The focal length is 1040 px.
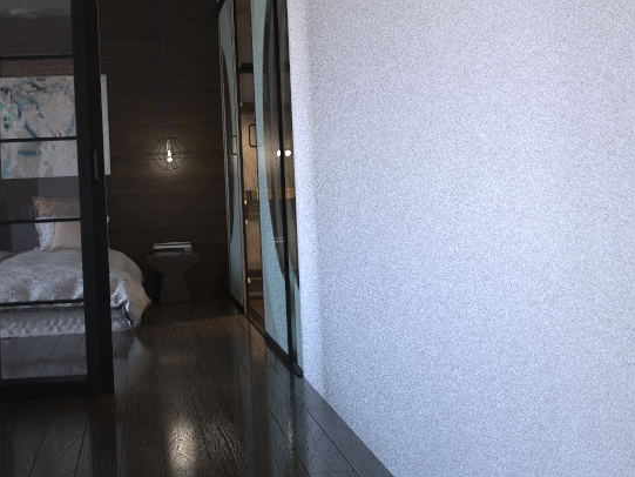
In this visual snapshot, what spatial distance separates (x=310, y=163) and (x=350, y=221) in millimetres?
848

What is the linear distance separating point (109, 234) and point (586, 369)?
7401mm

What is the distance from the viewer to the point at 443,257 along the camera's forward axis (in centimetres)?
266

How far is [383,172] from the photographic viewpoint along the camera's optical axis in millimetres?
3237

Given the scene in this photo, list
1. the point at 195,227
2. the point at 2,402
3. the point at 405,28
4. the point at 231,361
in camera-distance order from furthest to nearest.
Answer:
1. the point at 195,227
2. the point at 231,361
3. the point at 2,402
4. the point at 405,28

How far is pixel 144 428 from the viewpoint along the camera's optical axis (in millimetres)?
4081

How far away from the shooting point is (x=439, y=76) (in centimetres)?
259

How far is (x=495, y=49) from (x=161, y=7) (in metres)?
7.09

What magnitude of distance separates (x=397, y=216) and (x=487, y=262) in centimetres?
79

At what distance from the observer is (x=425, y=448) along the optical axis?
2927 millimetres

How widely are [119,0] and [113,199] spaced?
67.5 inches

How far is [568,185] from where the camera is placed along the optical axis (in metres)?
1.87

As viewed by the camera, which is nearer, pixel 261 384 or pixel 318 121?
pixel 318 121

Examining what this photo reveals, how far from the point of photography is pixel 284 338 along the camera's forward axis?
5.60 metres

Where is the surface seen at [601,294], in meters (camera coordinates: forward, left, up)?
(1.77, -0.47, -0.09)

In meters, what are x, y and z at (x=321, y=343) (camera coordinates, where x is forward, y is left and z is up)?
(4.54, -0.01, -0.45)

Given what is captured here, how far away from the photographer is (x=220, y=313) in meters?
7.80

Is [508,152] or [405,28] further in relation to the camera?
[405,28]

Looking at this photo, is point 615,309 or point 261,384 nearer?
point 615,309

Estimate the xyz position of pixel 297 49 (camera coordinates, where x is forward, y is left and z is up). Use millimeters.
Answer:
(4753, 92, 865)

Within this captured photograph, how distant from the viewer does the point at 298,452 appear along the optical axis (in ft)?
11.9

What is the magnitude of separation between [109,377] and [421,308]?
2.34 metres

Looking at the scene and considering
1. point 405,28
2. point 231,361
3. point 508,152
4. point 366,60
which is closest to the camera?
point 508,152
